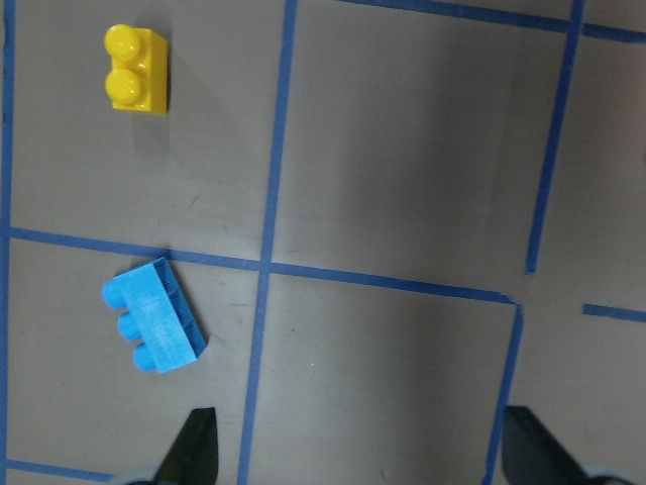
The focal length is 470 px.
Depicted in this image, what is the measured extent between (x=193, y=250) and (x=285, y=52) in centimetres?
19.3

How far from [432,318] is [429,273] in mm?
44

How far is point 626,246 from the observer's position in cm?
42.6

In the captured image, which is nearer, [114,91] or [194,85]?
[114,91]

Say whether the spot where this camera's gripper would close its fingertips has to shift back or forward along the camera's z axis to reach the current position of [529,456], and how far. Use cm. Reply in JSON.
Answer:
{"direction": "back", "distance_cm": 3.5}

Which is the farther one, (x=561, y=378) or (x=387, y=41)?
(x=561, y=378)

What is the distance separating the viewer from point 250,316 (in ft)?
1.443

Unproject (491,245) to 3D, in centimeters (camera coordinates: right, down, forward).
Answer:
(15.1, 0.0, 42.7)

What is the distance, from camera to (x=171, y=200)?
42.2 centimetres

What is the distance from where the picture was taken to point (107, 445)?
46.2 centimetres

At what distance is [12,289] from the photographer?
436 mm

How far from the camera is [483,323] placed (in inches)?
17.30

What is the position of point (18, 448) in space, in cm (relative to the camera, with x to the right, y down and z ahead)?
(-30.5, 20.2, 46.2)

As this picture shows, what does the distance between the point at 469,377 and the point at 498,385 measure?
29 millimetres

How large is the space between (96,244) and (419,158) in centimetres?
30.3

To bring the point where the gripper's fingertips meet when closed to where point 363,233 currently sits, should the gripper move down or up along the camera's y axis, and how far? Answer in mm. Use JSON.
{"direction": "up", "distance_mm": 67}

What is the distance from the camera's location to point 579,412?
45.3cm

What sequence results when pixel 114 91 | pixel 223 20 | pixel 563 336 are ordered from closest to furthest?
pixel 114 91 → pixel 223 20 → pixel 563 336

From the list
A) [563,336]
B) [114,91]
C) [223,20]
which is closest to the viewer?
[114,91]

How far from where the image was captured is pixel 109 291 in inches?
16.13

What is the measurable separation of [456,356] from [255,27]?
0.346 metres

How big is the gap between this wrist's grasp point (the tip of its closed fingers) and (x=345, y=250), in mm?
273

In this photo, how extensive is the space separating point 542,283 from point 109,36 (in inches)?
16.46

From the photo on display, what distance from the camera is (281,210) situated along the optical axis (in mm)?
423

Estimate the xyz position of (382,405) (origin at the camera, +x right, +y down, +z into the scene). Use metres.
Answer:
(0.055, 0.156, 0.454)

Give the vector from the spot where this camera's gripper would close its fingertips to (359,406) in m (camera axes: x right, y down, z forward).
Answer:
(0.021, 0.100, 0.294)

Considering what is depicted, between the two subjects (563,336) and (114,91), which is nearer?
(114,91)
